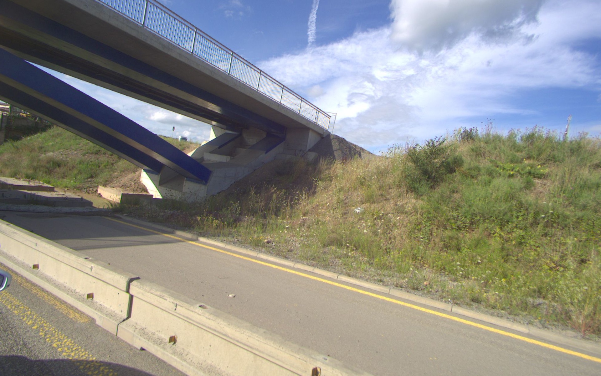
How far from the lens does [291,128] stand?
26.2 m

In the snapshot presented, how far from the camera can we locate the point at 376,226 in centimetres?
1033

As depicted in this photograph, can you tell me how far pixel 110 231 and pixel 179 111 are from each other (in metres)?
18.8

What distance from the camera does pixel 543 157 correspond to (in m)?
10.8

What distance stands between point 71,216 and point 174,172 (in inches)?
581

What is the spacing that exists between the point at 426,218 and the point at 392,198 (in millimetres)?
2073

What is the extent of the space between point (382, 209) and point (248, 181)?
1182 centimetres

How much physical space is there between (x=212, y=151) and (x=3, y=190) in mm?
13754

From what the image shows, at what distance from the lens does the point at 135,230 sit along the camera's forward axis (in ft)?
27.2

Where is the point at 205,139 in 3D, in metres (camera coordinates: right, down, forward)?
(-10.20, -5.76, 32.57)

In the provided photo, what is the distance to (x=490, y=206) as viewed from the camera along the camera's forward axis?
9105 millimetres

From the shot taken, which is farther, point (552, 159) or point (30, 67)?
point (30, 67)

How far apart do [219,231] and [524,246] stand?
8.35 meters

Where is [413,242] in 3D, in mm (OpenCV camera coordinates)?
(3202, 1273, 8815)

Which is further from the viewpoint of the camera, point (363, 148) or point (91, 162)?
point (363, 148)

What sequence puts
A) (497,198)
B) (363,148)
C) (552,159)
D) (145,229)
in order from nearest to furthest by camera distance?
(145,229) → (497,198) → (552,159) → (363,148)

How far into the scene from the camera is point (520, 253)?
7613mm

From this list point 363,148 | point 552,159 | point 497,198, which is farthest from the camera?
point 363,148

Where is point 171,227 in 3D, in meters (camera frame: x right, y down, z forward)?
(-3.84, 0.88, 9.08)

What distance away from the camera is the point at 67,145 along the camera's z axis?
1128 inches

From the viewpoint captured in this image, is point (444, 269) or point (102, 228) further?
point (102, 228)

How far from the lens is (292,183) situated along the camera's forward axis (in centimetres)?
1964

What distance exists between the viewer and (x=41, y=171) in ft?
77.7
